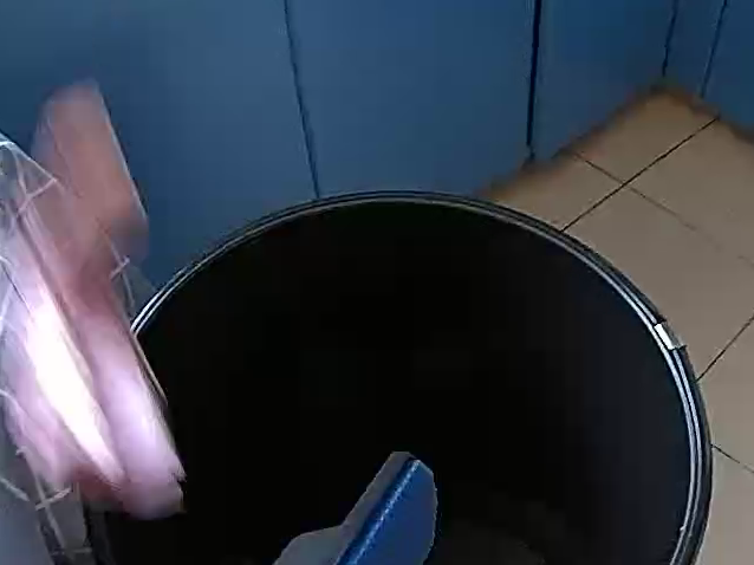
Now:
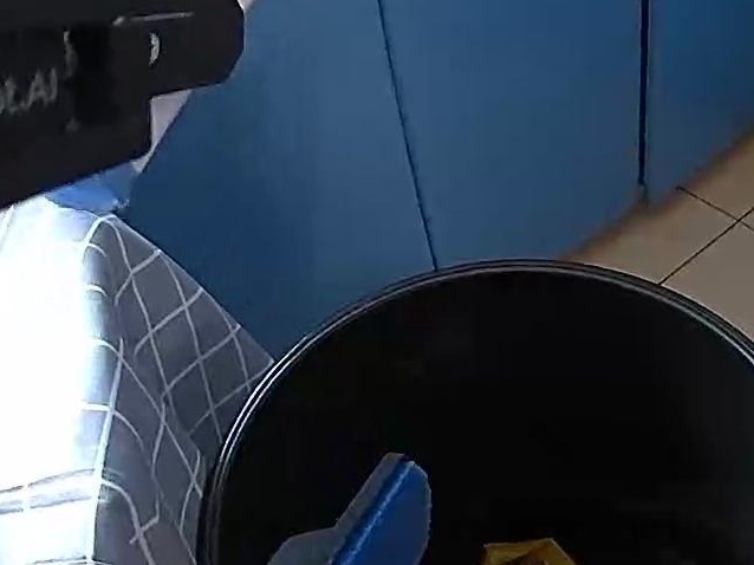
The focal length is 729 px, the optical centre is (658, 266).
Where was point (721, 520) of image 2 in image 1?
[596, 459]
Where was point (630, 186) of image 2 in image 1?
[517, 146]
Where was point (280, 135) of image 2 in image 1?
[175, 81]
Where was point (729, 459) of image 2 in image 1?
[602, 393]
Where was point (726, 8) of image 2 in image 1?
out of view
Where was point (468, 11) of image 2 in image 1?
out of view
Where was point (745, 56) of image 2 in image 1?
[638, 21]
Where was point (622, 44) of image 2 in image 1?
[516, 3]
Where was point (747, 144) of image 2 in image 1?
[636, 110]
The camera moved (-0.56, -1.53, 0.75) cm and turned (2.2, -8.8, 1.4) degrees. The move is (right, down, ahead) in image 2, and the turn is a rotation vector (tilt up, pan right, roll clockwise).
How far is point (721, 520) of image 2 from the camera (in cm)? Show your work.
Same point in image 1: (596, 459)
Lens distortion: too large to triangulate
Estimated depth ≈ 34.1 cm
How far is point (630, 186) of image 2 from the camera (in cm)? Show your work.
Same point in image 1: (517, 146)
Lens distortion: small
Without the rotation = (517, 146) rotated by (-2.2, 8.8, -1.4) degrees = (629, 179)
Shift in y = 179 − 186 = -7 px, too small to triangulate
Estimated depth ≈ 105.7 cm
